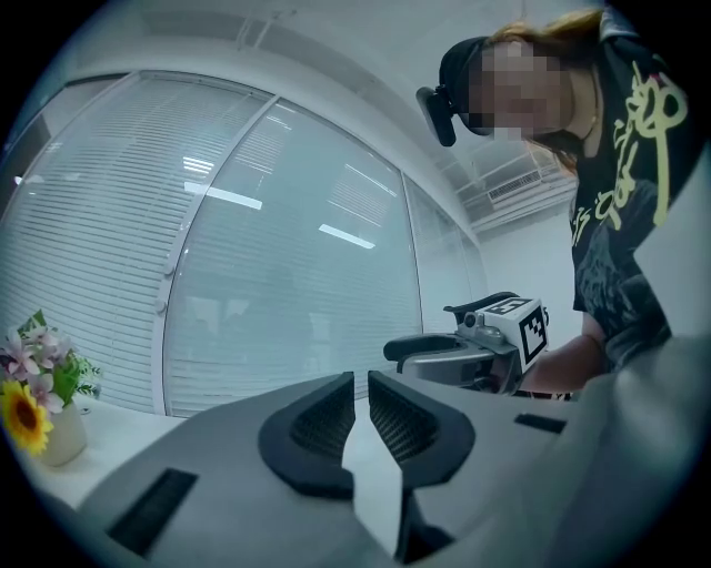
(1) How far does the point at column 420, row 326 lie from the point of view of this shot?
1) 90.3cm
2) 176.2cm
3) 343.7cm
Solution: 1
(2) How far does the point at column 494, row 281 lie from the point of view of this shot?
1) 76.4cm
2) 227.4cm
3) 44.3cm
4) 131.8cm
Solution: 2
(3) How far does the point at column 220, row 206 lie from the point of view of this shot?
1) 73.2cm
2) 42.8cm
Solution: 2
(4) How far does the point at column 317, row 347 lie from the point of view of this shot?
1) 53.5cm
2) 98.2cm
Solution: 1
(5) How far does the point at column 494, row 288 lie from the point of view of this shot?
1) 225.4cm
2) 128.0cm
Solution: 1
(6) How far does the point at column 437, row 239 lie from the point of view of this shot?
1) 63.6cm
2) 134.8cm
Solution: 2
